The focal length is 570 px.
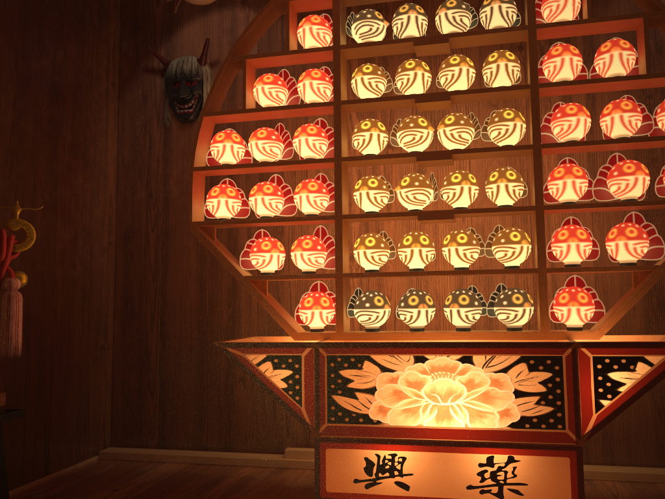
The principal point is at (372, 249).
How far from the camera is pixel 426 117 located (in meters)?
2.77

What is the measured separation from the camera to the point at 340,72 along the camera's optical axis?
221 centimetres

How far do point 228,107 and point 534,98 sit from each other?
1.63 m

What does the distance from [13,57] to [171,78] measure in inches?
28.4

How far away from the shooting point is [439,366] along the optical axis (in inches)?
75.4

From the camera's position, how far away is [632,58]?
201 centimetres

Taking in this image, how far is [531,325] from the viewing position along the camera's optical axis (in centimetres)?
259

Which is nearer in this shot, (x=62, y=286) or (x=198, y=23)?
(x=62, y=286)

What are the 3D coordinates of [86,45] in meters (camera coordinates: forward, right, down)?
(2.88, -1.43, -1.02)

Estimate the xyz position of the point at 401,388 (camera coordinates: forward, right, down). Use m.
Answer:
(1.93, 0.10, 0.47)

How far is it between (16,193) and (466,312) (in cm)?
193

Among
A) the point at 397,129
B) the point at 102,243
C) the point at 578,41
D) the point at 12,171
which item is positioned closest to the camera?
the point at 397,129

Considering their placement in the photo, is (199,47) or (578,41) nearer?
(578,41)

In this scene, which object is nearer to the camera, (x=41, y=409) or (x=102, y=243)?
(x=41, y=409)

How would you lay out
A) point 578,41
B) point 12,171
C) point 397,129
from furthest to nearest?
point 578,41
point 12,171
point 397,129

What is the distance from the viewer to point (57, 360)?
261 centimetres

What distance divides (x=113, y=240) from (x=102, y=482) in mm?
1210

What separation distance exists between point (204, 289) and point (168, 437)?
30.1 inches

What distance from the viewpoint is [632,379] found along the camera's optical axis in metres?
1.80

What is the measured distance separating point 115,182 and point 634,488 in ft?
9.36

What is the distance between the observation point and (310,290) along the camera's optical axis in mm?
2284

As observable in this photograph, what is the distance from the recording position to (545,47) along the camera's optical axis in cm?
268

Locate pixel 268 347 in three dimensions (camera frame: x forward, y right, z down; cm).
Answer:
(204, -37, 35)
